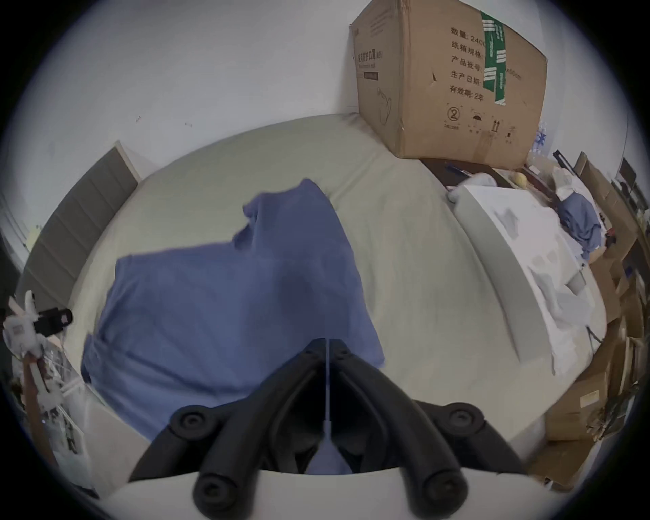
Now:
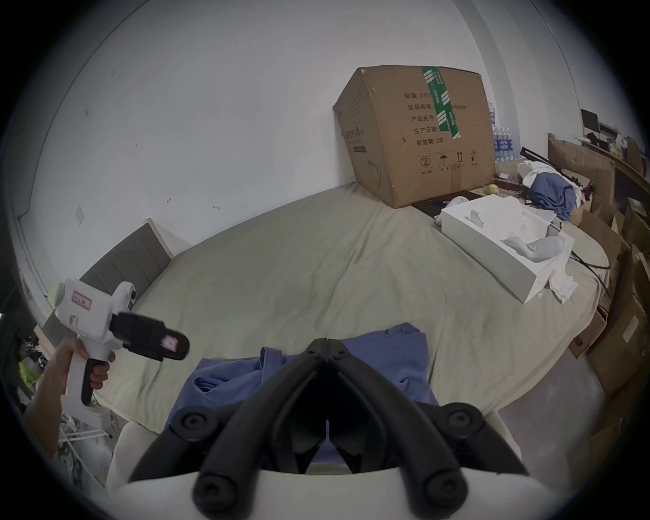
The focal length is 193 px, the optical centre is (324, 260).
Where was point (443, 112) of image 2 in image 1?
[493, 69]
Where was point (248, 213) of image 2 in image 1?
[224, 132]
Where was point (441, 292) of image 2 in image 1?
[432, 312]
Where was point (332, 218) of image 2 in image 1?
[316, 151]
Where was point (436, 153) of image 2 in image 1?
[469, 110]
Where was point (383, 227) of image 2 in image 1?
[377, 179]
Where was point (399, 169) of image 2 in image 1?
[418, 111]
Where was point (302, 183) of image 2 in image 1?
[292, 103]
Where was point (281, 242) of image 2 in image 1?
[245, 174]
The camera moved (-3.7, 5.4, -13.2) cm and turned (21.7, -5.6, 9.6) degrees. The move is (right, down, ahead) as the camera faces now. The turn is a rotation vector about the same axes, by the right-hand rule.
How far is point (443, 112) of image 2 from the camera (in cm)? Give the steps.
In image 1: (493, 69)
Lens distortion: too large to triangulate
Depth by eye: about 44.4 cm
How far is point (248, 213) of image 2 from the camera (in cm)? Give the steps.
In image 1: (224, 132)
Lens distortion: too large to triangulate
Depth by eye: about 119.2 cm
